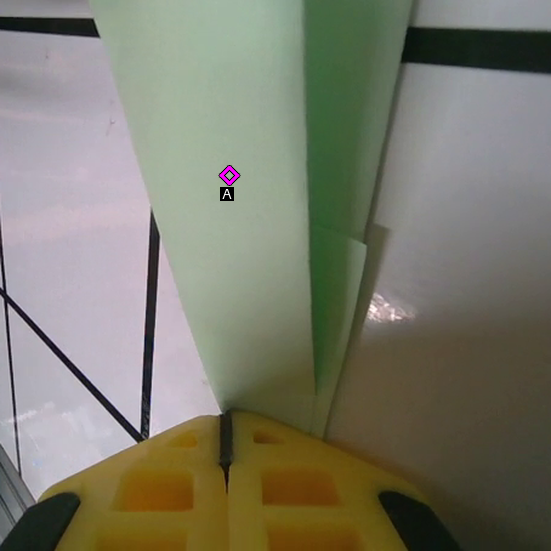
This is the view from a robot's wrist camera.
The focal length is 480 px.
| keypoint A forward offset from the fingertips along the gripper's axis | 1cm. |
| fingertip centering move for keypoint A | Right: 0cm; up: 5cm. |
